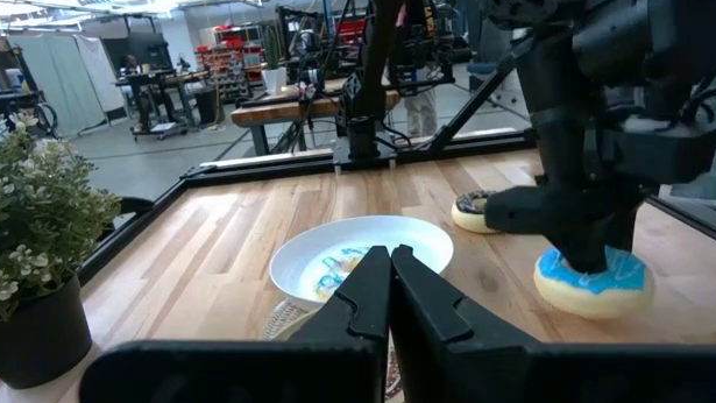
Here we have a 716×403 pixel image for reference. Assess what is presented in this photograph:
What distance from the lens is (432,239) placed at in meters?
0.430

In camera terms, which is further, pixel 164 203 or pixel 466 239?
pixel 164 203

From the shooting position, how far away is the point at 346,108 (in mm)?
713

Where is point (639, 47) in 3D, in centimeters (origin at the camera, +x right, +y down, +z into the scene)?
(17.3, -9.5, 22.8)

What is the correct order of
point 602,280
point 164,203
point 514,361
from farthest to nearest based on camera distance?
point 164,203 > point 602,280 > point 514,361

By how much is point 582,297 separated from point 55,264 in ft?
1.349

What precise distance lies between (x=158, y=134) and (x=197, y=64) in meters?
0.953

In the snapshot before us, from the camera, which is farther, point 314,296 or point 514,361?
point 314,296

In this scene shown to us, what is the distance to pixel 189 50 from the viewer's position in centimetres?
448.1

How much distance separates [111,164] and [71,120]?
1144mm

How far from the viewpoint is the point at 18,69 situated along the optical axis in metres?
3.815

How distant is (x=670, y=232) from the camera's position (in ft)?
1.379

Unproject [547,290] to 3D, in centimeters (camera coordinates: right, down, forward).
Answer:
(16.3, 7.7, 32.1)

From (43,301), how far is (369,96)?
0.537 m

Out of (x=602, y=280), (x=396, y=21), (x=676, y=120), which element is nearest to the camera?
(x=676, y=120)

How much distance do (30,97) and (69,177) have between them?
4768 millimetres

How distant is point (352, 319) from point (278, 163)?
0.785 m

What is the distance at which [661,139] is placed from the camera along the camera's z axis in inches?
9.55

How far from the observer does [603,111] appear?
11.17 inches

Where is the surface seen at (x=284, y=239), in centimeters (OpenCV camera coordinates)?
(-10.1, 5.2, 52.0)

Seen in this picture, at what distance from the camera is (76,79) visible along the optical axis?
4.205 metres

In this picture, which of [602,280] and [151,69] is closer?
[602,280]

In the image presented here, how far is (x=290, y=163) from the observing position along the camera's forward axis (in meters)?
0.815
